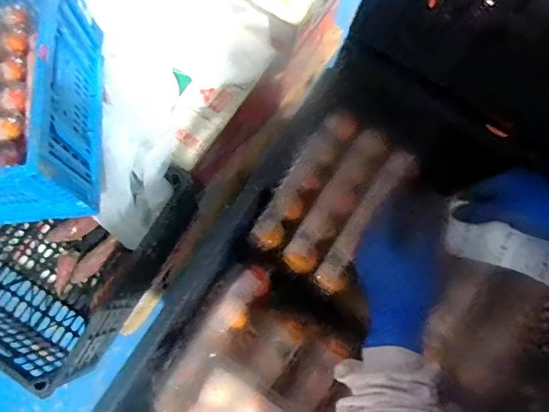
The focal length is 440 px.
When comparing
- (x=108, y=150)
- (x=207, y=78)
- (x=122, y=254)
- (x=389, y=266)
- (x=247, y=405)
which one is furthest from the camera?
(x=122, y=254)

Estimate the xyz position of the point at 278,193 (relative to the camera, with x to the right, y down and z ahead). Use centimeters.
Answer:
(0.5, -1.6, 56.6)

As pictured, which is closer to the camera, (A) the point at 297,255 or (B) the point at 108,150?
(A) the point at 297,255

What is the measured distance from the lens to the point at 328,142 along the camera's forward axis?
587mm

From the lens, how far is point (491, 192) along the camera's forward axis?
0.50 meters

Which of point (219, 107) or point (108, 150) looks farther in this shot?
point (219, 107)

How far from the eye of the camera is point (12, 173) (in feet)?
1.96

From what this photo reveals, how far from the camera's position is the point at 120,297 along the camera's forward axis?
990 mm

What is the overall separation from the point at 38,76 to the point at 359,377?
1.977ft

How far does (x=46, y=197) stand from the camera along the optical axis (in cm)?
70.8

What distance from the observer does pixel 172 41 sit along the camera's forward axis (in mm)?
906

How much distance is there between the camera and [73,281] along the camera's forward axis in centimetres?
100.0

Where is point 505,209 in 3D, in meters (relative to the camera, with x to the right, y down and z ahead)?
(0.247, 0.004, 0.491)

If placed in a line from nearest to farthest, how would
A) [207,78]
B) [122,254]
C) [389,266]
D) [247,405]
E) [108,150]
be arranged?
[247,405], [389,266], [108,150], [207,78], [122,254]

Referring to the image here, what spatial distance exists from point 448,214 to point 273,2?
0.68 meters

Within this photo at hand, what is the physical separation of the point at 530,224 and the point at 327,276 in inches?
8.76

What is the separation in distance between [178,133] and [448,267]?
58.2cm

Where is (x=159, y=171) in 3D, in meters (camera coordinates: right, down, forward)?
(-0.232, -0.069, 0.867)

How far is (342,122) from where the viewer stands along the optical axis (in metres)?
0.59

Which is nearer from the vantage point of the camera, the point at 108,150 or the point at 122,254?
the point at 108,150

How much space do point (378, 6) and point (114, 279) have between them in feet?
2.66

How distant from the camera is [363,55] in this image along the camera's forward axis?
529mm

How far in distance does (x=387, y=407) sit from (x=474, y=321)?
21.9 centimetres
